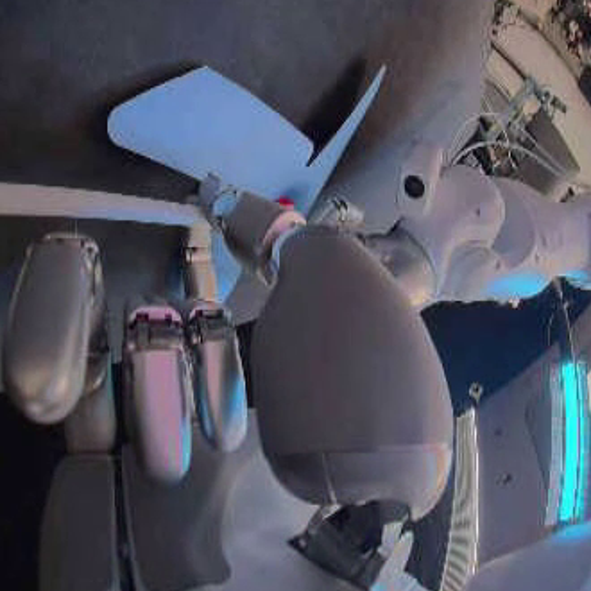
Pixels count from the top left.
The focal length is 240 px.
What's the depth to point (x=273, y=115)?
5.3 in
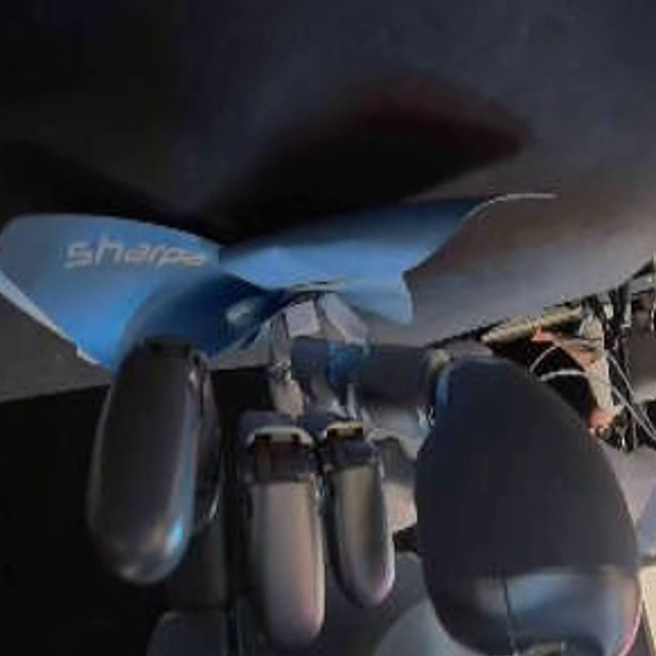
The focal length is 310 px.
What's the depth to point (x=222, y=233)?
5.2 in
